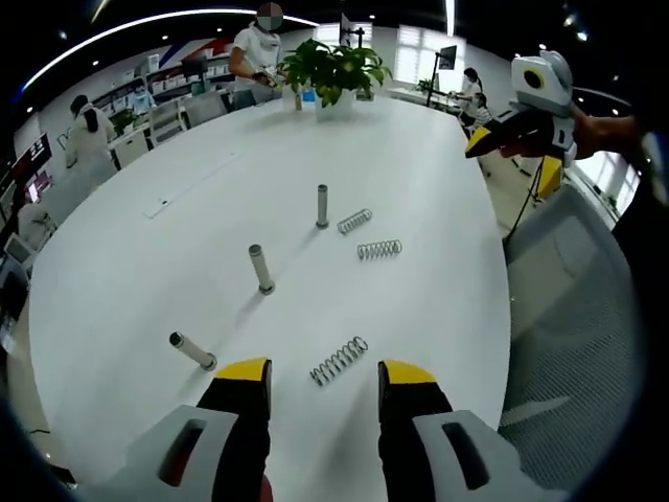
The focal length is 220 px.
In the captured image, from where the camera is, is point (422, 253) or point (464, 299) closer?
point (464, 299)

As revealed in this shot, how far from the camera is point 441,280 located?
231mm

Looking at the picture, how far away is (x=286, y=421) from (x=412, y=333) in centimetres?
13.6

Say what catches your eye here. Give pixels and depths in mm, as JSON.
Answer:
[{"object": "table", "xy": [439, 283], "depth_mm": 227}]

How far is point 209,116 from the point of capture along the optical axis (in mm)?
1695

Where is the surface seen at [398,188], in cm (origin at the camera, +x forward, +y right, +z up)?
(35.6, 12.1, 12.6)

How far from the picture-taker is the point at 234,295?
212 millimetres

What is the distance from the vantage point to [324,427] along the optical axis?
136mm

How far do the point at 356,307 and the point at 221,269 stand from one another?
156 millimetres

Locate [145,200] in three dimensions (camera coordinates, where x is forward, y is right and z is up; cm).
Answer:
(34.6, -39.8, 13.3)

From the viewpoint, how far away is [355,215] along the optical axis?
0.283 meters

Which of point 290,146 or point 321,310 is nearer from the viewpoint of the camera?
point 321,310

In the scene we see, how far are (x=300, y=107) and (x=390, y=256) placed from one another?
0.844m

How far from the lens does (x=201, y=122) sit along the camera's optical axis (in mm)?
1625

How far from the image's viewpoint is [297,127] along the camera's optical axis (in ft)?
2.001

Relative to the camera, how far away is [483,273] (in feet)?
0.784

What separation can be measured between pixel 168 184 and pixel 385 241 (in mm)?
468

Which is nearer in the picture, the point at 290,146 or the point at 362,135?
the point at 290,146
